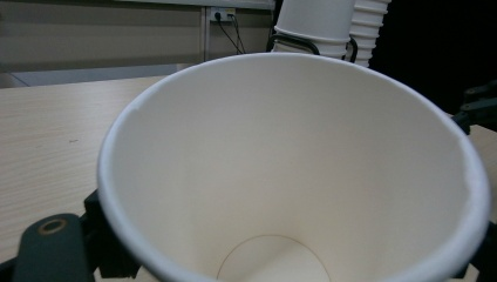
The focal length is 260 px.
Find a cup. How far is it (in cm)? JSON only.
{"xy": [293, 170], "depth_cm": 15.1}
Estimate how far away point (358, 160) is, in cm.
11.4
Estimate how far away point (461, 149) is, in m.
0.07
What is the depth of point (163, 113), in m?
0.09
